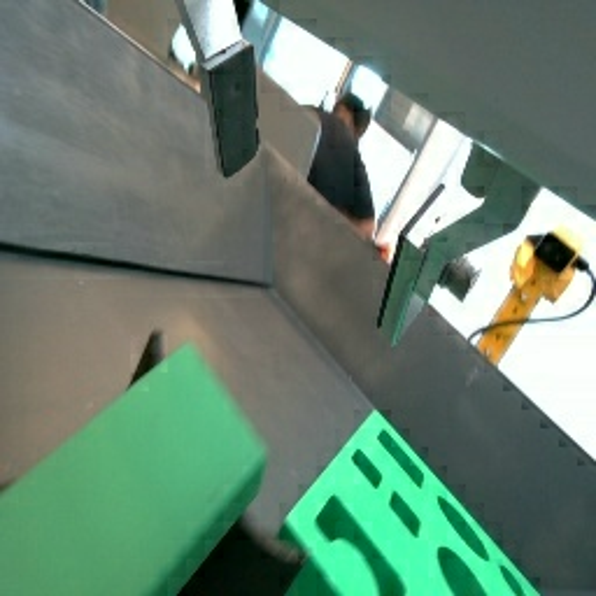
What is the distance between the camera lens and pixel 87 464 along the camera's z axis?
0.459 feet

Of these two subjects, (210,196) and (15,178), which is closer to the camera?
(15,178)

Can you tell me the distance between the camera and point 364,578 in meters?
0.211

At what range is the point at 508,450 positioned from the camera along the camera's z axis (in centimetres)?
49.2

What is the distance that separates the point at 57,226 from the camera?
32.4 centimetres

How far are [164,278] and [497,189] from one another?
39.5 centimetres

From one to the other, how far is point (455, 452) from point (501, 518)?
0.265 feet

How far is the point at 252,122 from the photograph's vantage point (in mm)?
158

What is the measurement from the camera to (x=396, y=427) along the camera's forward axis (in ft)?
1.807

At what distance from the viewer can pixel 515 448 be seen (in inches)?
19.25

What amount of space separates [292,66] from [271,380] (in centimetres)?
368.3

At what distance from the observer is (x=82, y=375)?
255 mm

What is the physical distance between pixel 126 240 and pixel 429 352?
0.432 m

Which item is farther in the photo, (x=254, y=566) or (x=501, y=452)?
(x=501, y=452)

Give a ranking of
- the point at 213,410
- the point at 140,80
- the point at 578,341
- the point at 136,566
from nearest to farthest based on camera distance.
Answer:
the point at 136,566
the point at 213,410
the point at 140,80
the point at 578,341

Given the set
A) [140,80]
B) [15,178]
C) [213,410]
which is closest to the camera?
[213,410]

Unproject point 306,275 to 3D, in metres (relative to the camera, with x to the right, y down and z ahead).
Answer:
(0.026, -0.029, 0.633)

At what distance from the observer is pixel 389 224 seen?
287.1cm

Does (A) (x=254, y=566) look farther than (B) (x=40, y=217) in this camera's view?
No

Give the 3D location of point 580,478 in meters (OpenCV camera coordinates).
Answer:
(0.369, 0.173, 0.459)

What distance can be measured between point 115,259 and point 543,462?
560mm

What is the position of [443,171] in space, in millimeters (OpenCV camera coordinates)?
(1125, -702, 2667)
